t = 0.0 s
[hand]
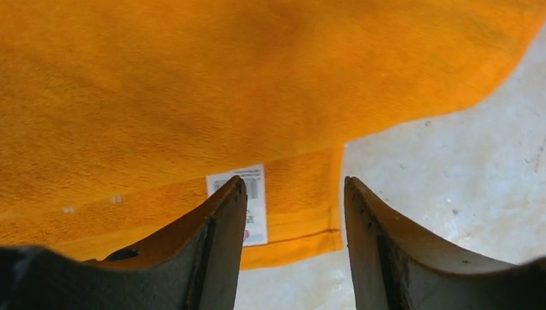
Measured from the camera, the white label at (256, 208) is 0.203 m away.
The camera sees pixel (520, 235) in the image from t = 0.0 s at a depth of 0.239 m.
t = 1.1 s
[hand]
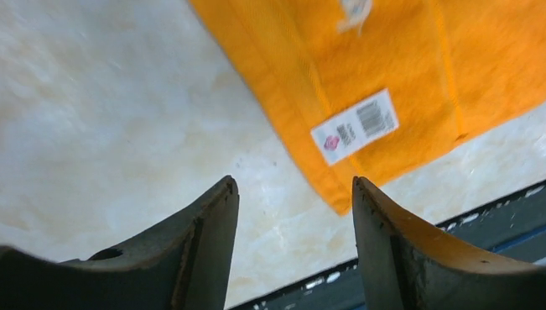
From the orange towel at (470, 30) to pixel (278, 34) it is 0.106 m.
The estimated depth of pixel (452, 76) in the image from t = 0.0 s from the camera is 0.187 m.
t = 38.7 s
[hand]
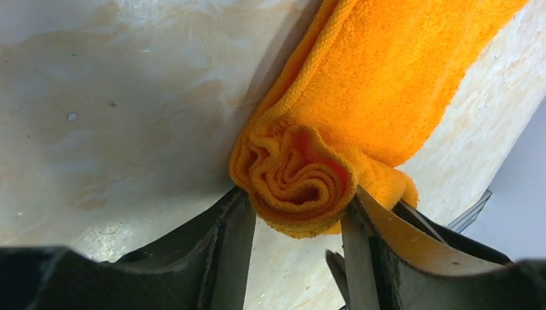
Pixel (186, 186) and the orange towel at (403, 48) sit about 0.108 m from each other.
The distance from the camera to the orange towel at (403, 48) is 0.155 m.
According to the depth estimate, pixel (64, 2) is 0.076 m from the camera.
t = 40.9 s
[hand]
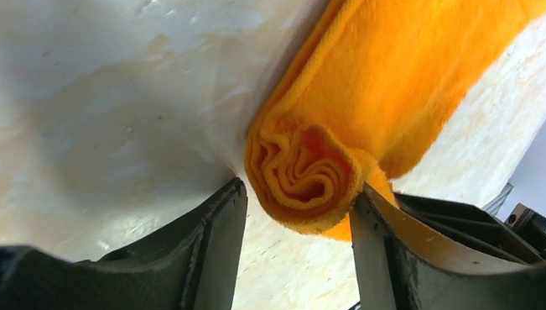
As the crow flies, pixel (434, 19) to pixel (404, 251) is 0.132 m.
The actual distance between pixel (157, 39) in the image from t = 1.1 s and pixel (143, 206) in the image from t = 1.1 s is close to 0.093 m.
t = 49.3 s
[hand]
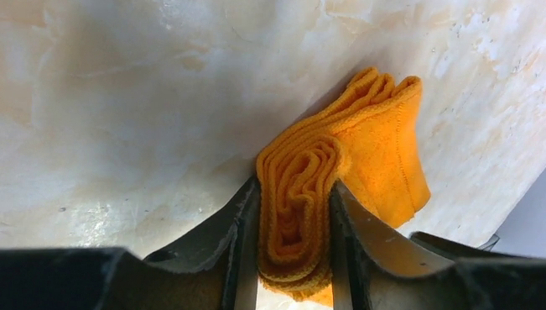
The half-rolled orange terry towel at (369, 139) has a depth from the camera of 0.162 m.
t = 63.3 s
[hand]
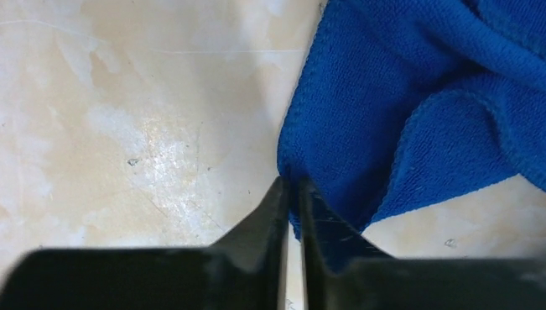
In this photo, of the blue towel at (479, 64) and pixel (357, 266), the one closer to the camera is pixel (357, 266).
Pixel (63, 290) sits 0.033 m from the camera.
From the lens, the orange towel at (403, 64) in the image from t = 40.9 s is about 0.164 m away.
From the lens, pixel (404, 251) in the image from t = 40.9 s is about 0.075 m away.
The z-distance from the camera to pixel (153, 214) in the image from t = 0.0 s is 0.188 m.
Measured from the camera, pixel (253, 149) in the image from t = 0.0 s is 0.184 m away.
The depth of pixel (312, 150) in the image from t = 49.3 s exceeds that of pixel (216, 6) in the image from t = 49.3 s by 0.041 m.
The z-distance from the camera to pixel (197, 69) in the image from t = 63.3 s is 0.143 m.
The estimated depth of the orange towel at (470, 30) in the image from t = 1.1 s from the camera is 0.183 m.
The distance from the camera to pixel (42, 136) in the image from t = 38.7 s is 0.088 m.
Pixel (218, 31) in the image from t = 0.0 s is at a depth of 0.162 m.
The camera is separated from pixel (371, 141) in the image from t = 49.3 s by 0.163 m.
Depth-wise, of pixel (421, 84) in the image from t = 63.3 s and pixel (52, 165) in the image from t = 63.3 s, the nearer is pixel (421, 84) in the image from t = 63.3 s.
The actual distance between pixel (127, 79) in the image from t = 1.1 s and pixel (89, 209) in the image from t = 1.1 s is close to 0.078 m.
